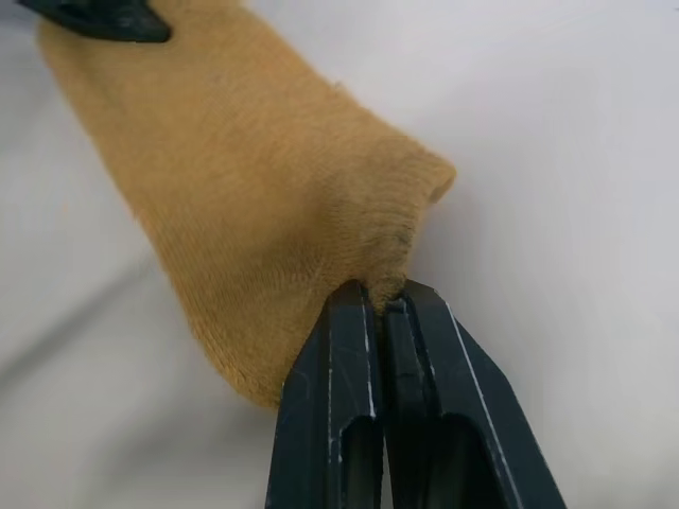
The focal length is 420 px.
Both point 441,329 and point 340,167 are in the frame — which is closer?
point 441,329

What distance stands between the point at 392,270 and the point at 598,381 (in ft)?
0.190

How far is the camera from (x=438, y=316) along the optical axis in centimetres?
7.2

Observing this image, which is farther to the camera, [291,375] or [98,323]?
[98,323]

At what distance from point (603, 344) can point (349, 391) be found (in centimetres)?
7.8

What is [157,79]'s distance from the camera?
0.136m

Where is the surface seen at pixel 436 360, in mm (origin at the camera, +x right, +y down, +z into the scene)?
(16, 16, 64)

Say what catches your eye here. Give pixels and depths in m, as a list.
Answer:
- sock (265, 213): 0.110 m

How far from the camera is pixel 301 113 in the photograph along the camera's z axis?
0.123 metres

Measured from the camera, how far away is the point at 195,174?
0.119 meters

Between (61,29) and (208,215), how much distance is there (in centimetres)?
10.9

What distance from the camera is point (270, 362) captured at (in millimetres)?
90

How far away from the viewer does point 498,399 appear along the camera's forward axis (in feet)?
0.195

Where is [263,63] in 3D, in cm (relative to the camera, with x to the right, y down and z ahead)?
(-2.3, -6.3, 13.5)

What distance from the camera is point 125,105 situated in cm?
13.2

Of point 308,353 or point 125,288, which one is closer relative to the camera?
point 308,353

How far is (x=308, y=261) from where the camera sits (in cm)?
10.1

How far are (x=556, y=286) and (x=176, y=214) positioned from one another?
10.3 centimetres
